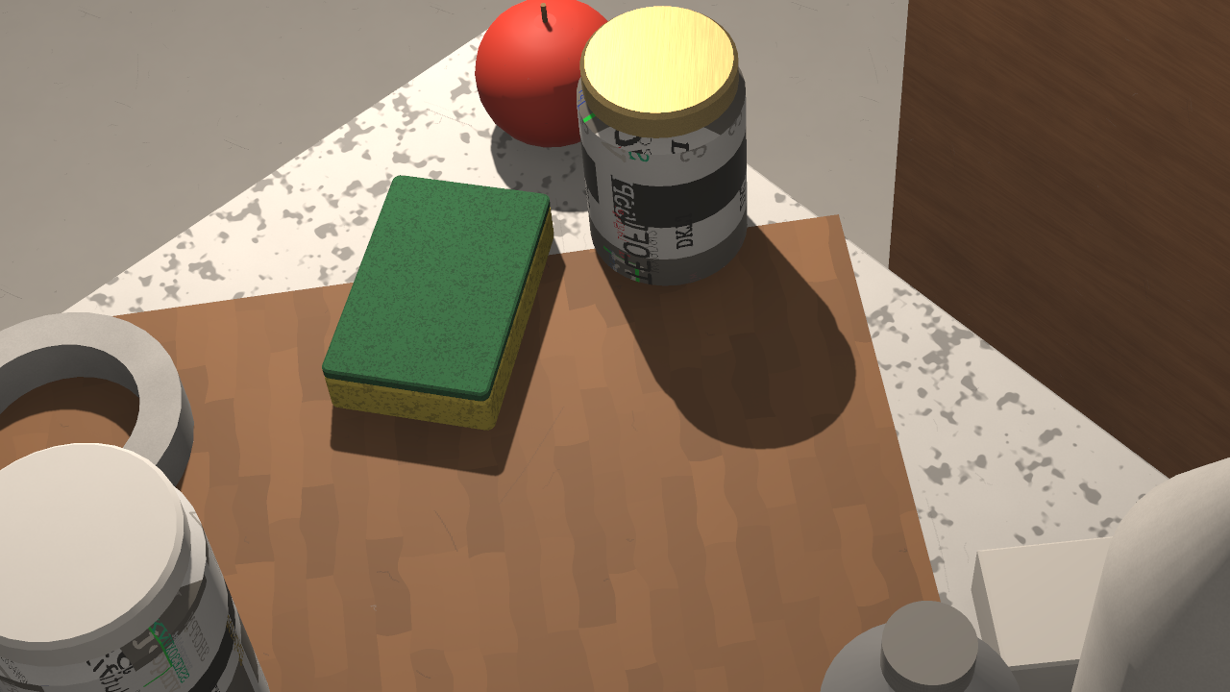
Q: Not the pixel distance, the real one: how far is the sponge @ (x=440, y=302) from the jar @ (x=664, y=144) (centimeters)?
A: 12.4
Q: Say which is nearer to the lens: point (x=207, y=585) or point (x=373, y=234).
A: point (x=207, y=585)
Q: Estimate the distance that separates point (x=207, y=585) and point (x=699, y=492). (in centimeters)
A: 23.4
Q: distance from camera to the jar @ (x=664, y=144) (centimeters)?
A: 84.6
